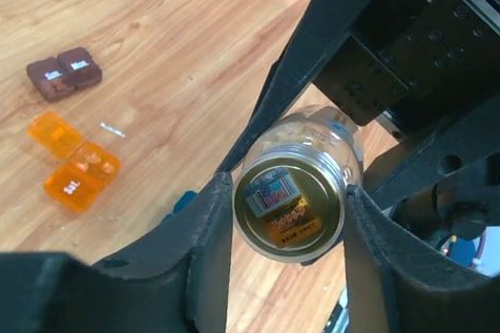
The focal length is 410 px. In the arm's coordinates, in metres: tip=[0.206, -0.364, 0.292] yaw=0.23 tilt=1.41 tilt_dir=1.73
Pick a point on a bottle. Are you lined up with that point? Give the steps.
Bottle: at (298, 170)
Going straight down, the gripper lands at: (292, 189)
Gap right in the image ≈ -0.004 m
Gap up in the image ≈ -0.001 m
Image right, in the arm's axes = (cos(yaw), sin(yaw)) = (cos(0.23), sin(0.23)) = (0.974, 0.228)
Image up, in the arm's axes = (-sin(yaw), cos(yaw)) = (-0.228, 0.974)
Move = gap right * image right + gap up * image up = -0.004 * (0.974, 0.228) + (-0.001) * (-0.228, 0.974) = (-0.004, -0.002) m
Target = tip + move = (0.206, -0.364) + (-0.004, -0.002) = (0.202, -0.366) m
Length of the move = sqrt((-0.004)^2 + (-0.002)^2) = 0.004 m
Lined up (within 0.02 m)? 0.004 < 0.02, so yes
